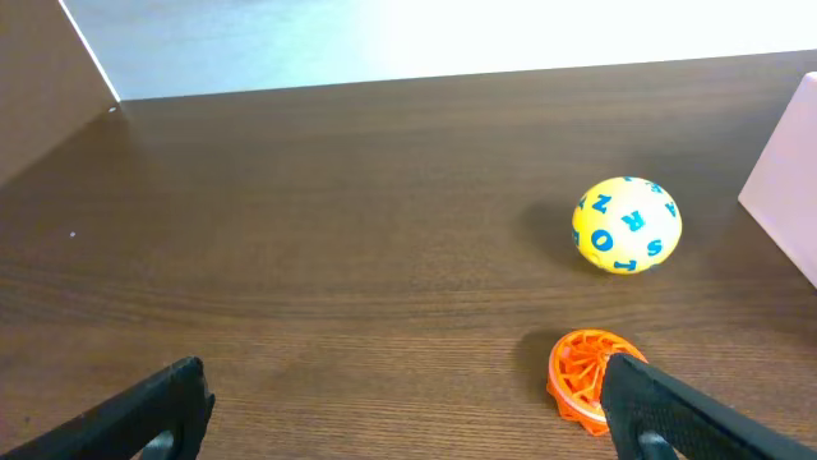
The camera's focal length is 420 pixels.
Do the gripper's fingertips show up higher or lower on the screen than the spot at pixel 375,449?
Higher
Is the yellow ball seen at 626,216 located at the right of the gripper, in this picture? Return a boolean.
True
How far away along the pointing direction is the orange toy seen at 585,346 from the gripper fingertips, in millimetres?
106 mm
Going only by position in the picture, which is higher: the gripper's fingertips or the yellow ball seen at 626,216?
The yellow ball seen at 626,216
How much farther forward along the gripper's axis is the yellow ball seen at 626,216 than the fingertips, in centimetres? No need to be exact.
16 cm
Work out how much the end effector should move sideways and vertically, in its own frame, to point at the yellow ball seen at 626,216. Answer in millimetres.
Right 133 mm, then down 31 mm
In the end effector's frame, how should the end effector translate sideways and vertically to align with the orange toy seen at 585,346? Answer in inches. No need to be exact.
Right 4 in, then down 3 in
